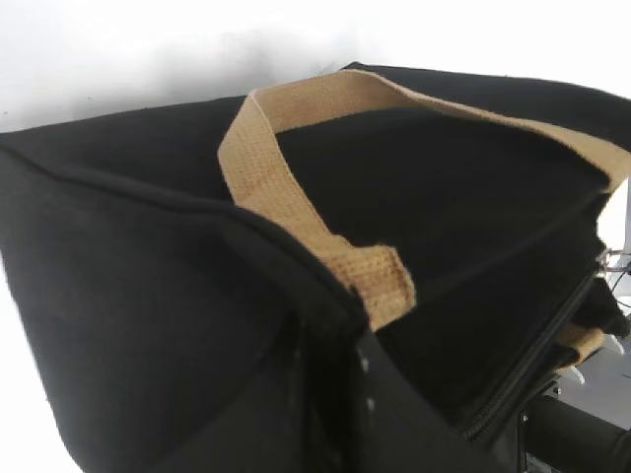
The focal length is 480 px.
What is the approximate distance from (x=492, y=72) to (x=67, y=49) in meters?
0.313

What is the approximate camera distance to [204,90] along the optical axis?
0.281 m

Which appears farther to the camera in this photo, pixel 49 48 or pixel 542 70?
pixel 542 70

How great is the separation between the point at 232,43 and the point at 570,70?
33.1 cm

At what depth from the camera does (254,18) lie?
0.948ft

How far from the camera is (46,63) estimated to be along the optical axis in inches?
9.44

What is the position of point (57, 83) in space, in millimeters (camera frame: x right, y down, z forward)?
(-130, -70, 244)

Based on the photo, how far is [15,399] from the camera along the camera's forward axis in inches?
10.22

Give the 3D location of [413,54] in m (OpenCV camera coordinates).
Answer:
(0.070, -0.123, 0.355)

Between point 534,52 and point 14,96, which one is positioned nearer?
point 14,96

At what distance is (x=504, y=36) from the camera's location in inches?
15.68

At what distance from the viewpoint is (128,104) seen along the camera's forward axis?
262 mm

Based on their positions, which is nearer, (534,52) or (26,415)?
(26,415)

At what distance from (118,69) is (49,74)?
32 millimetres

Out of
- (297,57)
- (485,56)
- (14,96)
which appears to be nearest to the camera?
(14,96)

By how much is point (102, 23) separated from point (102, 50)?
0.044 feet

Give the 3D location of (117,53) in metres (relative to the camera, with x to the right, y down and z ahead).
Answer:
(-0.105, -0.088, 0.255)

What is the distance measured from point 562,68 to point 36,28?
41.8 cm

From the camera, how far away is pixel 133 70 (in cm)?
26.0

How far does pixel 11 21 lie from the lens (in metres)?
0.229

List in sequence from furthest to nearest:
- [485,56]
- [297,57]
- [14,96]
[485,56], [297,57], [14,96]

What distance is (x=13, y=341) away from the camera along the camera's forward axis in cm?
25.4

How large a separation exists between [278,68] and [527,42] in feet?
0.783
